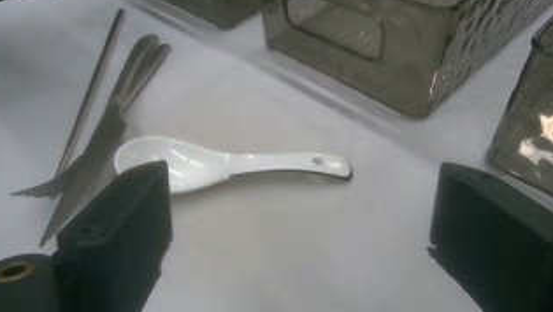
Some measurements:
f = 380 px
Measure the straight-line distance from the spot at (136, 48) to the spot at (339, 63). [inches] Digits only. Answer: 7.2
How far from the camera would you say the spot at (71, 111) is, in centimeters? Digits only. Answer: 28.9
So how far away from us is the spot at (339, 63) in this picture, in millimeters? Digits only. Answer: 270
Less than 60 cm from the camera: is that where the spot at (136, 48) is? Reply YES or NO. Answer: YES.
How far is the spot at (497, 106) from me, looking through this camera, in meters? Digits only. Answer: 0.255
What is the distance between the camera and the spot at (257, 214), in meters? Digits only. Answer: 0.212
